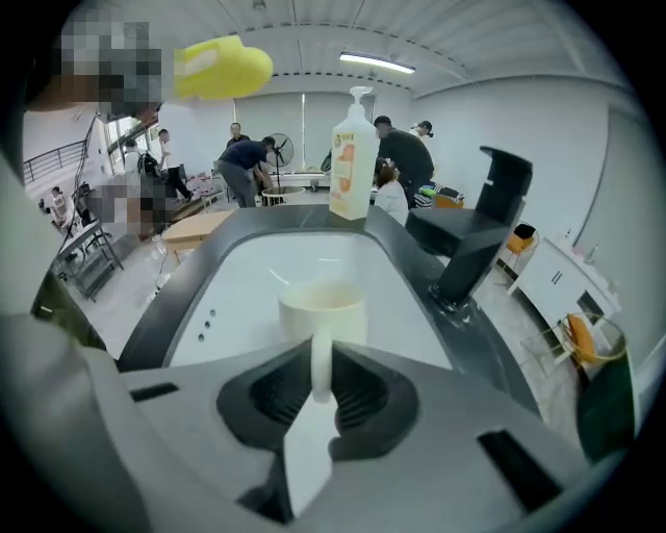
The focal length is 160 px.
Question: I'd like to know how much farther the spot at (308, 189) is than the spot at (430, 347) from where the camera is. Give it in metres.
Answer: 3.67

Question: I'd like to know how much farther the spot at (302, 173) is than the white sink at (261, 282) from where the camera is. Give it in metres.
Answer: 3.41

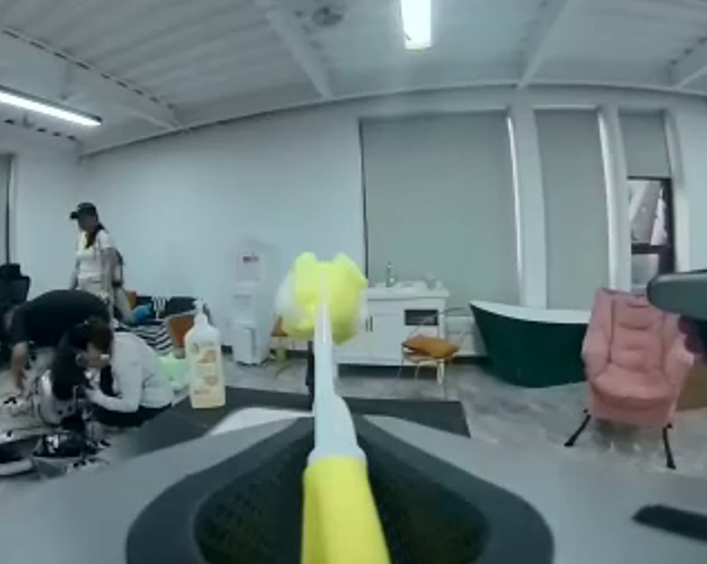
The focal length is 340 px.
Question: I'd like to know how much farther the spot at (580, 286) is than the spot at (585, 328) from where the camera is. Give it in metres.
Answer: 0.66

